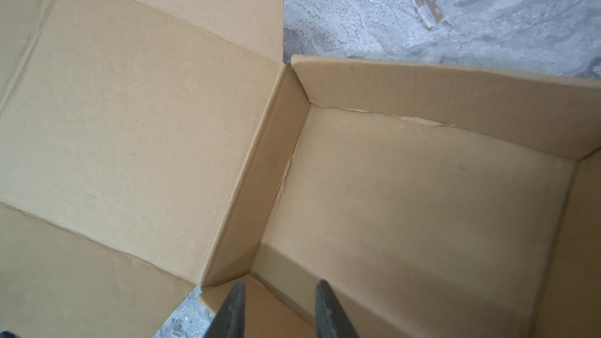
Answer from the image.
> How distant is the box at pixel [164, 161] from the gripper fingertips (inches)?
3.7 inches
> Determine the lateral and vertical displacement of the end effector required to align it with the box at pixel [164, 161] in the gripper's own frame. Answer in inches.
2.6 inches to the left, 0.9 inches up
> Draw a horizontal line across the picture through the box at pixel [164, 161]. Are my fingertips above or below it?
below
